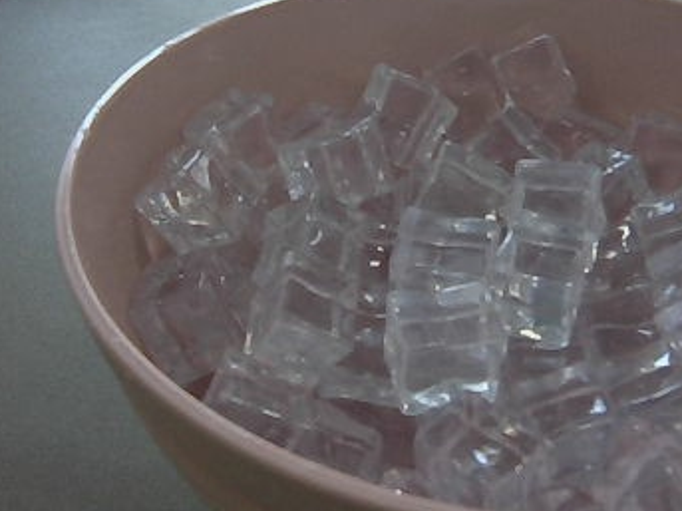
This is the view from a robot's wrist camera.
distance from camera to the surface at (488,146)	26 cm
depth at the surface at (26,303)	31 cm
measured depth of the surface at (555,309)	22 cm
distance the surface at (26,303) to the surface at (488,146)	16 cm
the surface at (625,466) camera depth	19 cm
